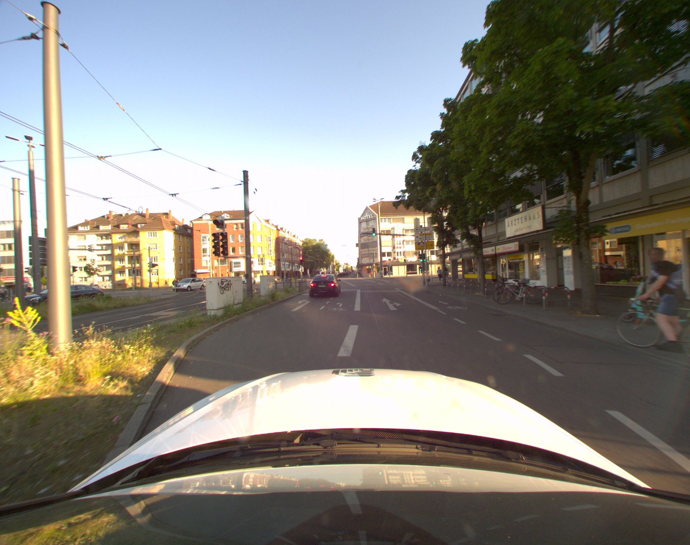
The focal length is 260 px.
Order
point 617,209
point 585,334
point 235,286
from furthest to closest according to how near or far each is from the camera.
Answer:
point 617,209
point 235,286
point 585,334

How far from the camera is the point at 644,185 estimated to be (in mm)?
10095

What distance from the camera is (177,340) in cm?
604

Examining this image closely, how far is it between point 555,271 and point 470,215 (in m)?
8.26

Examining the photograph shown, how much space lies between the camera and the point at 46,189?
14.7 feet

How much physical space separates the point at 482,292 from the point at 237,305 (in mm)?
12778

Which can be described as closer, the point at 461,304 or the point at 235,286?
the point at 235,286

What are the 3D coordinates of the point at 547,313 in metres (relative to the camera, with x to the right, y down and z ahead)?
(6.60, 1.39, 8.60)

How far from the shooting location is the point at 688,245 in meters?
9.61

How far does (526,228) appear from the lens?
47.8ft

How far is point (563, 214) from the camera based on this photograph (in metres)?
7.92

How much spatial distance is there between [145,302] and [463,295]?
66.3ft

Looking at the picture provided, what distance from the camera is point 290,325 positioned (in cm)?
790

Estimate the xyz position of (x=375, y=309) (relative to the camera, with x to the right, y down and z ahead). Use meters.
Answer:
(1.12, 1.62, 11.10)

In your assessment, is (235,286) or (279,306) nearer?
(235,286)

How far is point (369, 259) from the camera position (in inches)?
2841

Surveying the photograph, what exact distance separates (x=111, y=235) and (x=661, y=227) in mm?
95777

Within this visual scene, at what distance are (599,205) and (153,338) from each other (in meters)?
17.6

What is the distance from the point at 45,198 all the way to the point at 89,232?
297 feet

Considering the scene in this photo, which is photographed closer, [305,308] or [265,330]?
[265,330]

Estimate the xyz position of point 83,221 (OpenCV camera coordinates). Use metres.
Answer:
(-72.20, -13.29, 69.98)

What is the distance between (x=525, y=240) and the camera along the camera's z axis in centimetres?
1579

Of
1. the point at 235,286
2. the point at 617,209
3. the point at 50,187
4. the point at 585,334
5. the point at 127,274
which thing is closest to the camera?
the point at 50,187
